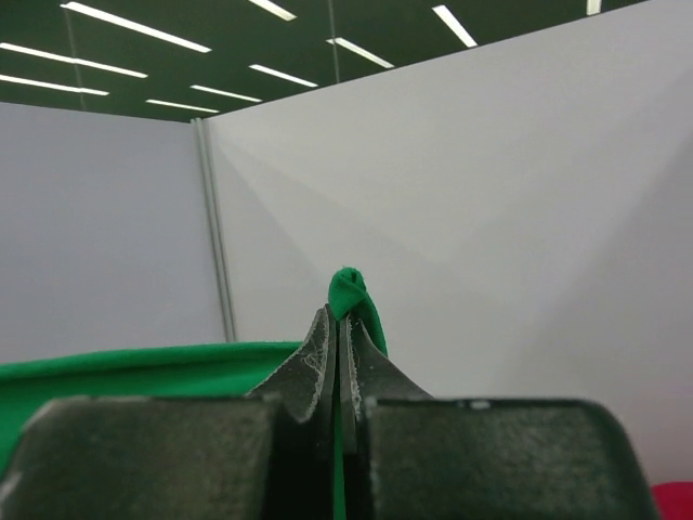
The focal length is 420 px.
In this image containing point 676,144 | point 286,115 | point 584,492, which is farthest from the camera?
point 286,115

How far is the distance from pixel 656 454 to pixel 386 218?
1.969 ft

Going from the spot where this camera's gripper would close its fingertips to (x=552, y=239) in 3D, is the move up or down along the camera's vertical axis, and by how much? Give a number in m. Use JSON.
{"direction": "up", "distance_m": 0.055}

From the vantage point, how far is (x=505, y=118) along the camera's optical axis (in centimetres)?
66.2

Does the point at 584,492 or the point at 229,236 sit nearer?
the point at 584,492

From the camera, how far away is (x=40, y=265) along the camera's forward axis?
0.71 metres

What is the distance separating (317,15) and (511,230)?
1.95 metres

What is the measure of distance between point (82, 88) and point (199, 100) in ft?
2.20

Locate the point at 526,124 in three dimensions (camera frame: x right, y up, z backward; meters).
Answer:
(0.283, 0.212, -0.652)

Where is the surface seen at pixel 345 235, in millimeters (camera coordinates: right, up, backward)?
(3, 50, -829)

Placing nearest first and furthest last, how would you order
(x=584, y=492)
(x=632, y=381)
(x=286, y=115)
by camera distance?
(x=584, y=492) → (x=632, y=381) → (x=286, y=115)

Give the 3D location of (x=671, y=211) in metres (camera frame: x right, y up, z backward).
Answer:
(0.472, 0.071, -0.603)

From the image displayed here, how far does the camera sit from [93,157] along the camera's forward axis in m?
0.77

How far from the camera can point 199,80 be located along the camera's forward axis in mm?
2542

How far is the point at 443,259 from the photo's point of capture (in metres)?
0.76

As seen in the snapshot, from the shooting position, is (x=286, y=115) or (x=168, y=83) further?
(x=168, y=83)

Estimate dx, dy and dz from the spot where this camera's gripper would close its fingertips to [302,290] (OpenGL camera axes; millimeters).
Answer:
(-88, -43, -761)

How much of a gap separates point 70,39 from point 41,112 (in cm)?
204.1

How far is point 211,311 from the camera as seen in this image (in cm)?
101.8

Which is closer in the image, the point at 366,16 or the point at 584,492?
the point at 584,492

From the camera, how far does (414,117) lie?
719mm

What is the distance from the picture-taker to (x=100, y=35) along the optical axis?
2217mm

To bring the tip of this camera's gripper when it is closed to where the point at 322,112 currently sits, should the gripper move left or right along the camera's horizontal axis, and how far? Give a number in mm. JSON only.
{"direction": "left", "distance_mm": 40}

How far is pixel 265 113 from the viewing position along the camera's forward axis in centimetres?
84.5

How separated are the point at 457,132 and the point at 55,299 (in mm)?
751

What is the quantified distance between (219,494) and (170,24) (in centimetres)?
262.9

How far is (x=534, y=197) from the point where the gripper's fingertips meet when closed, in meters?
0.62
